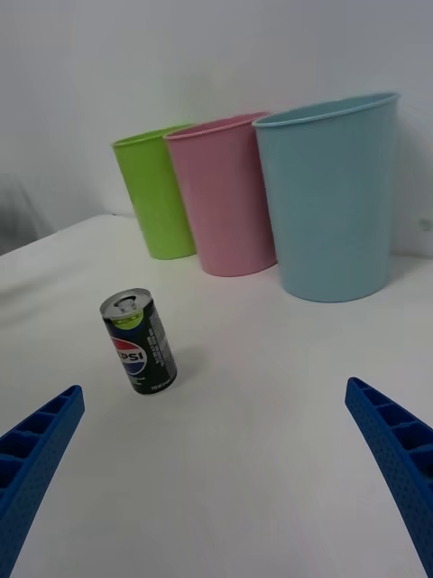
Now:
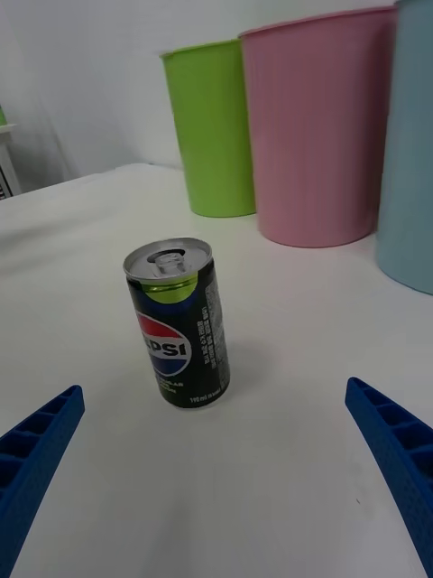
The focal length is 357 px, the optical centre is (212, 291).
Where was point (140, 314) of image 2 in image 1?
[113, 338]
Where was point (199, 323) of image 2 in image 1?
[148, 338]
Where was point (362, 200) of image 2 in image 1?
[267, 238]
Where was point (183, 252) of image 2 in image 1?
[134, 297]
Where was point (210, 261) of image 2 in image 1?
[150, 300]
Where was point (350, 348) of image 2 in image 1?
[254, 343]
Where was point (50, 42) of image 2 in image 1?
[15, 118]
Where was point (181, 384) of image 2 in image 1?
[144, 378]
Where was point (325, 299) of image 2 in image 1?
[242, 313]
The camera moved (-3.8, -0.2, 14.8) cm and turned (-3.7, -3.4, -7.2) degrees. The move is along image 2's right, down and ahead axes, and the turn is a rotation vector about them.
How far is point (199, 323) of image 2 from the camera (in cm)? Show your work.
Same point in image 1: (148, 338)
Lens distortion: small
Corrected for the turn = (148, 338) rotated by (3.7, 3.4, 7.2) degrees = (166, 308)
Shift in x = 166 - 199 = -33 px
Pixels from centre = 166 - 212 = -46 px
Depth = (focal length · move right - pixels from centre · move ahead) / shift = (357 · (-3.8) - (-46) · 14.8) / (-33) = (-1356.6 - (-680.8)) / (-33) = -675.8 / (-33) = 20.5 cm
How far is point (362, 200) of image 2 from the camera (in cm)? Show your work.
Same point in image 1: (267, 238)
Lens distortion: small
Corrected for the turn = (267, 238) rotated by (3.7, 3.4, 7.2) degrees = (297, 222)
Shift in x = 297 - 362 = -65 px
Pixels from centre = 297 - 212 = 85 px
Depth = (focal length · move right - pixels from centre · move ahead) / shift = (357 · (-3.8) - 85 · 14.8) / (-65) = (-1356.6 - 1258) / (-65) = -2614.6 / (-65) = 40.2 cm
